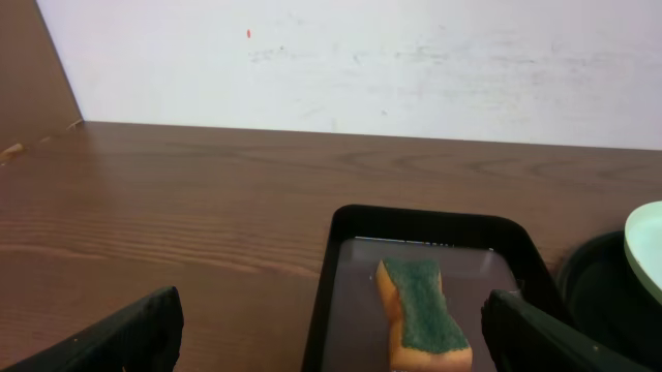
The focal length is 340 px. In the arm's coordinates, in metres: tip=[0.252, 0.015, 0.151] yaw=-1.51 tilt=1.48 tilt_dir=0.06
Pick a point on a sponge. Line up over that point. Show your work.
Sponge: at (428, 345)
Going straight down, the gripper lands: below the image
Gap right in the image ≈ 0.070 m
Gap up in the image ≈ 0.076 m
Image right, in the arm's axes = (cos(yaw), sin(yaw)) = (cos(-1.51), sin(-1.51)) = (0.061, -0.998)
Image up, in the arm's axes = (-sin(yaw), cos(yaw)) = (0.998, 0.061)
Move = gap right × image right + gap up × image up = 0.070 × (0.061, -0.998) + 0.076 × (0.998, 0.061) = (0.080, -0.065) m
Goal = tip + move = (0.252, 0.015) + (0.080, -0.065) = (0.332, -0.050) m
Length of the move = √(0.080² + (-0.065)²) = 0.103 m
Already lined up (within 0.02 m)? 0.103 ≥ 0.02, so no
